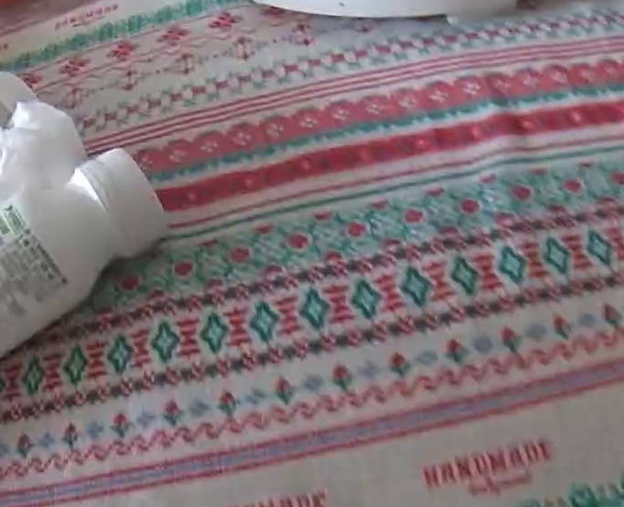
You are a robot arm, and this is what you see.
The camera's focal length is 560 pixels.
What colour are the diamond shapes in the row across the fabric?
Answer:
The diamonds are green with pale centres.
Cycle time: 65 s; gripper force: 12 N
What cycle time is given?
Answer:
65 s
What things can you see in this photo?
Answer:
A patterned cloth, white plastic bottles at the left, and part of a white object at the top edge.
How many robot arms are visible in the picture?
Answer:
There are none in view.
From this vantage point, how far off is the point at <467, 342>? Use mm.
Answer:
196 mm
